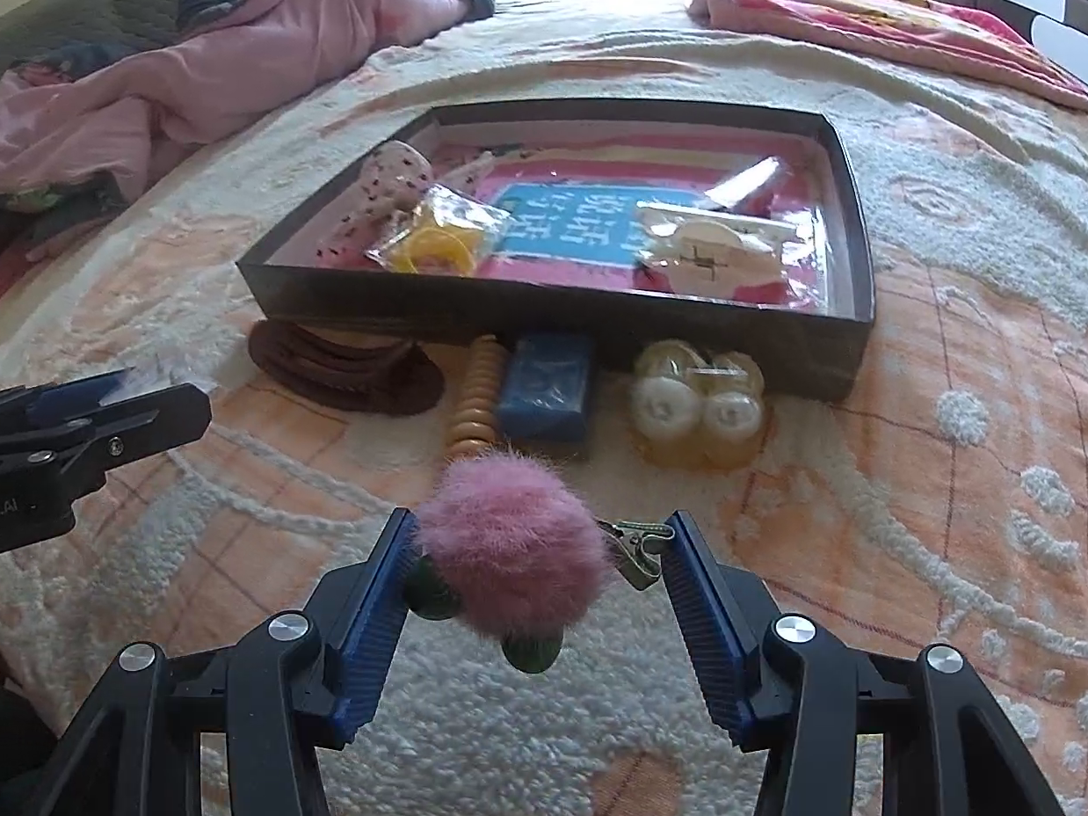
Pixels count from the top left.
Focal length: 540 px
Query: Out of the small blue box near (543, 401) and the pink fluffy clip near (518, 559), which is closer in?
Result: The pink fluffy clip
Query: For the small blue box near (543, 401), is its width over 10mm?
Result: Yes
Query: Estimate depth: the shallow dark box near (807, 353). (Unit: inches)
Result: About 6.7in
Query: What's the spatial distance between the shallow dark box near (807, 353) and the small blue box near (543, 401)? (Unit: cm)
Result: About 9.3cm
